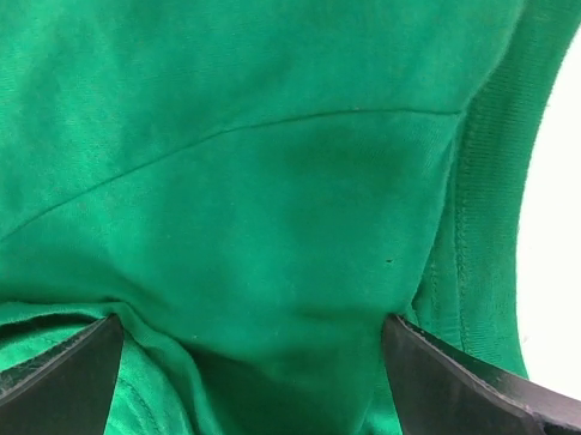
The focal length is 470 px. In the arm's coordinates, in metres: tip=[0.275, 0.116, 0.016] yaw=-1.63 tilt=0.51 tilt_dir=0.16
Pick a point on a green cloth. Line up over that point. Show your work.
Green cloth: at (249, 167)
Spot straight below the gripper: (250, 330)
Gap right in the image: about 0.000 m
Gap up in the image: about 0.050 m
Image right, in the arm's axes = (cos(yaw), sin(yaw)) = (cos(-1.63), sin(-1.63)) = (-0.059, -0.998)
Image up, in the arm's axes = (-sin(yaw), cos(yaw)) = (0.998, -0.059)
Move = gap right * image right + gap up * image up = 0.000 * (-0.059, -0.998) + 0.050 * (0.998, -0.059) = (0.050, -0.003) m
Target = tip + move = (0.275, 0.116) + (0.050, -0.003) = (0.325, 0.113) m
Length of the move = sqrt(0.050^2 + (-0.003)^2) = 0.050 m
Already lined up (within 0.02 m)? 0.050 >= 0.02, so no
